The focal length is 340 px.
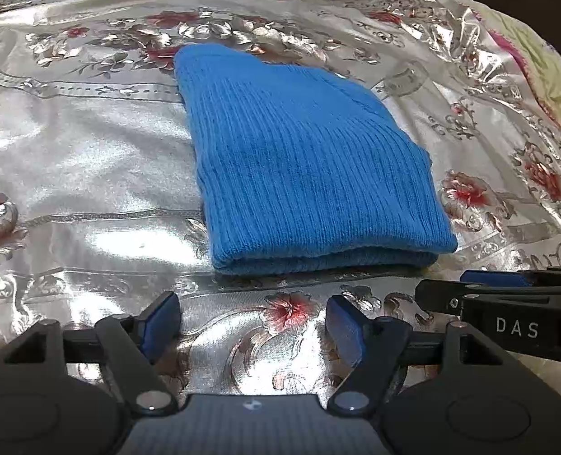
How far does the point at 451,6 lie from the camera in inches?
26.31

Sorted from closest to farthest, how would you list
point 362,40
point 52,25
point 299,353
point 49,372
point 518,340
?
point 49,372, point 518,340, point 299,353, point 52,25, point 362,40

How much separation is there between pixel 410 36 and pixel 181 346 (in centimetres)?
77.9

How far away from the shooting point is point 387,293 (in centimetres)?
19.3

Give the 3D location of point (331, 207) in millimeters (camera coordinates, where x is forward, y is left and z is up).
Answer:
(186, -28, 11)

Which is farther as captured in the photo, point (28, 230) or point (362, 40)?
point (362, 40)

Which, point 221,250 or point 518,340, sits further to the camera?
point 221,250

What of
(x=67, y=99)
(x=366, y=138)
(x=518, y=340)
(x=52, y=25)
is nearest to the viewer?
(x=518, y=340)

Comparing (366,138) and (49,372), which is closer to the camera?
(49,372)

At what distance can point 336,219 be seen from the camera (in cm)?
18.4

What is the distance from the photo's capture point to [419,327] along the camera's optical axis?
0.587ft

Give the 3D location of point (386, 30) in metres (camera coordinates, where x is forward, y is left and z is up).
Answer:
(0.644, -0.251, 0.444)

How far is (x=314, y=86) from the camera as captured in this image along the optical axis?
0.282 metres

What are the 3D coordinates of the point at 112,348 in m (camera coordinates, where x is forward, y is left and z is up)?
(0.077, 0.043, -0.032)

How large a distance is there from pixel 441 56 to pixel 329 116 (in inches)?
25.29

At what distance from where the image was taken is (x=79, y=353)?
0.268 feet

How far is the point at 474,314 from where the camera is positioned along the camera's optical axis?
123mm

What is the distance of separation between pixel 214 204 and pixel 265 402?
13.1 cm

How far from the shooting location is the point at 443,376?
6.5cm

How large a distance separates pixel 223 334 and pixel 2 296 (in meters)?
0.125

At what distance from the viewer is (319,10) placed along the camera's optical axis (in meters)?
0.635

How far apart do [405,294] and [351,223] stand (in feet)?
0.196
